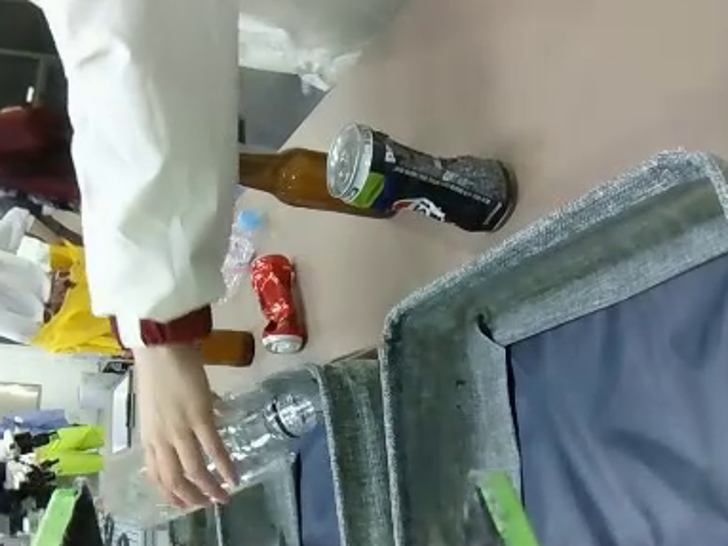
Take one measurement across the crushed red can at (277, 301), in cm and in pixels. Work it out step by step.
Actual span ≈ 12.4 cm
Endpoints: (269, 256), (288, 353)
Apparent span = √((288 - 269)² + (353 - 256)²) = 99 px
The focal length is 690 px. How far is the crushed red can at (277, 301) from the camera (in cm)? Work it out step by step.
Depth = focal length · actual span / apparent span = 690 · 12.4 / 99 = 86.4 cm
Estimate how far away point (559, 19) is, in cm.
43.3
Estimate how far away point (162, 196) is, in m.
0.505
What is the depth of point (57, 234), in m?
2.892
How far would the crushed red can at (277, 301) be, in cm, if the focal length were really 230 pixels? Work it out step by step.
Depth = focal length · actual span / apparent span = 230 · 12.4 / 99 = 28.8 cm
